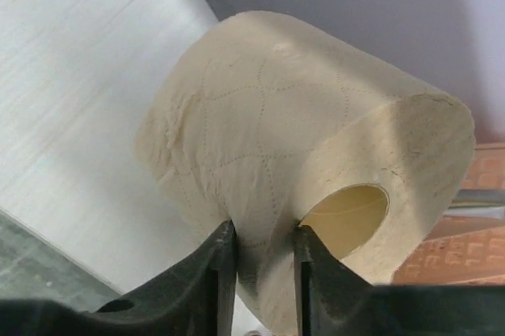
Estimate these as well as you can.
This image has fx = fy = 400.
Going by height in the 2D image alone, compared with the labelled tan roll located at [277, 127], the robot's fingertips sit lower.
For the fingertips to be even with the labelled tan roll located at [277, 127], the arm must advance 1.0 centimetres.
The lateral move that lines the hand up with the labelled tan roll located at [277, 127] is 0.1 centimetres to the right.
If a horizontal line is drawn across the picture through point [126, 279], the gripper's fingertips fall above it.
